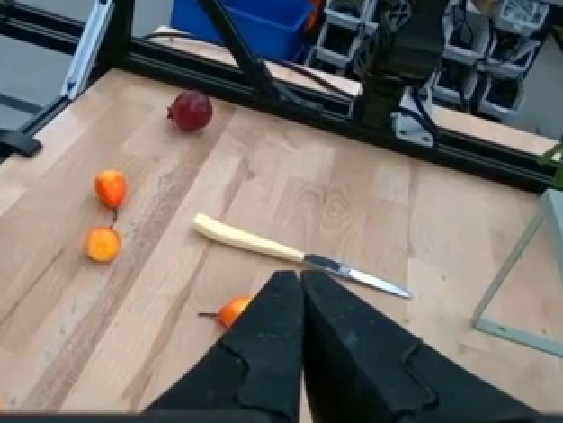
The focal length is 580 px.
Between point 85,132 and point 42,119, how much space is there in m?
0.052

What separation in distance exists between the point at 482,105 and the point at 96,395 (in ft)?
7.362

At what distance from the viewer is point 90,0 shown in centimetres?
299.4

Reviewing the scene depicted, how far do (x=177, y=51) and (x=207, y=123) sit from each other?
0.181 meters

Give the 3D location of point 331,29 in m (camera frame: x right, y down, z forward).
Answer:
(0.202, -0.747, 2.395)

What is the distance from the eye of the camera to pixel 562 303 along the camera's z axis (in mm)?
604

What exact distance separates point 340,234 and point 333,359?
531 millimetres

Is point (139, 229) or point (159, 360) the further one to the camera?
point (139, 229)

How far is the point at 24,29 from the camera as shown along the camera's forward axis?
0.774m

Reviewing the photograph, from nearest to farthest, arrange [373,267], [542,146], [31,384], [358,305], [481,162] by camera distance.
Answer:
1. [358,305]
2. [31,384]
3. [373,267]
4. [481,162]
5. [542,146]

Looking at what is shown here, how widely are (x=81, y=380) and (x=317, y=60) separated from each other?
2.172 metres

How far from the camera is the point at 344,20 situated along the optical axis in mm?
2285

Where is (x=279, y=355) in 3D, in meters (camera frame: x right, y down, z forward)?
(0.000, 0.017, 0.071)

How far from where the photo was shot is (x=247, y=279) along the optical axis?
1.715ft

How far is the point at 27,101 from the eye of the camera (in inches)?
85.04

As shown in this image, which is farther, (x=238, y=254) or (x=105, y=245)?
(x=238, y=254)

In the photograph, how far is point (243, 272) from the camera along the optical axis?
0.528 metres

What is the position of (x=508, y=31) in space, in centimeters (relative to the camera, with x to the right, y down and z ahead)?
(84.1, -67.3, 221.5)

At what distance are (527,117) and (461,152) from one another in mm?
2576

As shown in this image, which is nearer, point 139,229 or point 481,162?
point 139,229

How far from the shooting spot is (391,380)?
0.066 metres

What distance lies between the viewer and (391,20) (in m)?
0.687

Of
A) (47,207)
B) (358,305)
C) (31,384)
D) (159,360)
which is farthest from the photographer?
(47,207)
